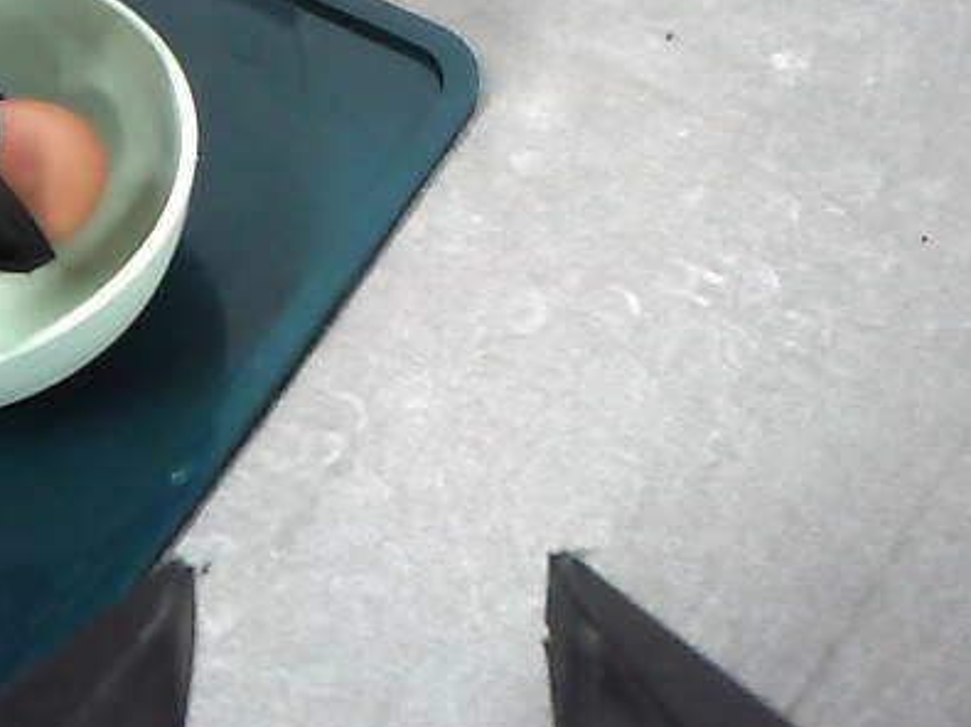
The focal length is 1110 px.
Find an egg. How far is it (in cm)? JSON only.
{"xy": [50, 155], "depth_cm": 28.5}
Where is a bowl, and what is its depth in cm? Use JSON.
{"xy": [50, 47], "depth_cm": 31.2}
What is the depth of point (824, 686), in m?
0.274
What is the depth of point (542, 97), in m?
0.369
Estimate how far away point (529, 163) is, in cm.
35.5
